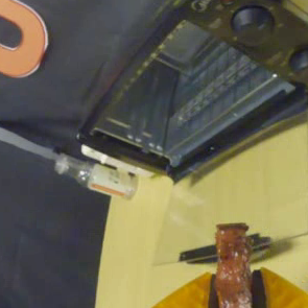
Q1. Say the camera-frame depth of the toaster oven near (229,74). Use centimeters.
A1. Depth: 46.4 centimeters.

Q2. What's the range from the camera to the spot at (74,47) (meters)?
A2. The spot at (74,47) sits about 0.750 meters away.

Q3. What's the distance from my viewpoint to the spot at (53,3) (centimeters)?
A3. About 66.0 centimeters.

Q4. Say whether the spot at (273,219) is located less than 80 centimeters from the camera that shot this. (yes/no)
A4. yes

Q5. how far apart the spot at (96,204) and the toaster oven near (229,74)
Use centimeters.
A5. Looks like 76.6 centimeters.

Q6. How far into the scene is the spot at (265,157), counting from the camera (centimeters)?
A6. Around 39.7 centimeters.

